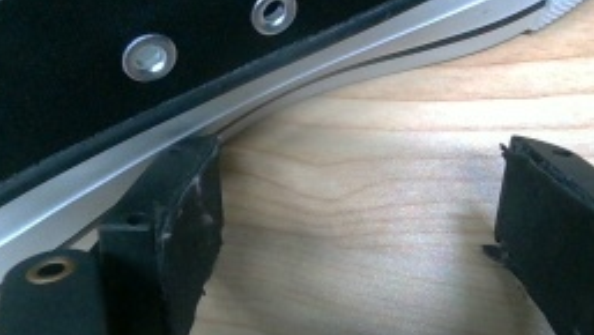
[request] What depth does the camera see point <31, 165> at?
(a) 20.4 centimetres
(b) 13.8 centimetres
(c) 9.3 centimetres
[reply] (c) 9.3 centimetres
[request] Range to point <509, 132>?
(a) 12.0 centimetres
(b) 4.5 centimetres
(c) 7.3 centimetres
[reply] (a) 12.0 centimetres
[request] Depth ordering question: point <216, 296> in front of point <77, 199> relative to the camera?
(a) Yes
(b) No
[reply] (b) No
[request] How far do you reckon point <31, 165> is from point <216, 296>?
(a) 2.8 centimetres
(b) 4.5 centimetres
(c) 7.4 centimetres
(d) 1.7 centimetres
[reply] (b) 4.5 centimetres
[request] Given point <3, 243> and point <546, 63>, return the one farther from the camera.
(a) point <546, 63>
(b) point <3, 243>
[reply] (a) point <546, 63>
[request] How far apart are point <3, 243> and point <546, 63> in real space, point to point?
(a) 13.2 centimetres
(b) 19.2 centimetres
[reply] (a) 13.2 centimetres
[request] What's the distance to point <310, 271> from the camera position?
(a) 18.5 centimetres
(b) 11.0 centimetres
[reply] (b) 11.0 centimetres
